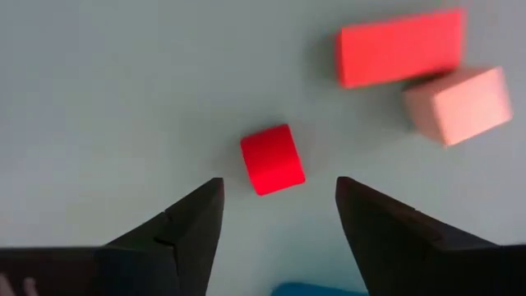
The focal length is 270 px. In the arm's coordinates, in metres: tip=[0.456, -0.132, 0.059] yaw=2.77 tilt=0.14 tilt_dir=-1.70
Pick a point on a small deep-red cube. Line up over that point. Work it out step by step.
Small deep-red cube: at (273, 160)
Going straight down, the gripper lands at: (283, 164)
Error right in the picture ≈ -0.005 m
Error up in the picture ≈ 0.002 m
Picture right, in the arm's axes = (cos(yaw), sin(yaw)) = (cos(2.77), sin(2.77)) = (-0.932, 0.363)
Picture up, in the arm's axes = (-sin(yaw), cos(yaw)) = (-0.363, -0.932)
Move = error right × picture right + error up × picture up = -0.005 × (-0.932, 0.363) + 0.002 × (-0.363, -0.932) = (0.004, -0.004) m
Goal = tip + move = (0.456, -0.132) + (0.004, -0.004) = (0.460, -0.136) m
Distance to move = √(0.004² + (-0.004)²) = 0.006 m
Lined up to begin with (within 0.02 m)? 0.006 < 0.02, so yes
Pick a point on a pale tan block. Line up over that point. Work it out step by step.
Pale tan block: at (458, 104)
Going straight down, the gripper lands at: (283, 164)
Error right in the picture ≈ 0.085 m
Error up in the picture ≈ 0.035 m
Picture right, in the arm's axes = (cos(yaw), sin(yaw)) = (cos(2.77), sin(2.77)) = (-0.932, 0.363)
Picture up, in the arm's axes = (-sin(yaw), cos(yaw)) = (-0.363, -0.932)
Move = error right × picture right + error up × picture up = 0.085 × (-0.932, 0.363) + 0.035 × (-0.363, -0.932) = (-0.092, -0.002) m
Goal = tip + move = (0.456, -0.132) + (-0.092, -0.002) = (0.364, -0.134) m
Distance to move = √((-0.092)² + (-0.002)²) = 0.092 m
Lined up to begin with (within 0.02 m)? 0.092 ≥ 0.02, so no
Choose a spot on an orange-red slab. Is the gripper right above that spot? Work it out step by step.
Orange-red slab: at (401, 47)
Going straight down, the gripper lands at: (283, 164)
Error right in the picture ≈ 0.060 m
Error up in the picture ≈ 0.063 m
Picture right, in the arm's axes = (cos(yaw), sin(yaw)) = (cos(2.77), sin(2.77)) = (-0.932, 0.363)
Picture up, in the arm's axes = (-sin(yaw), cos(yaw)) = (-0.363, -0.932)
Move = error right × picture right + error up × picture up = 0.060 × (-0.932, 0.363) + 0.063 × (-0.363, -0.932) = (-0.079, -0.037) m
Goal = tip + move = (0.456, -0.132) + (-0.079, -0.037) = (0.377, -0.169) m
Distance to move = √((-0.079)² + (-0.037)²) = 0.087 m
Lined up (within 0.02 m)? 0.087 ≥ 0.02, so no
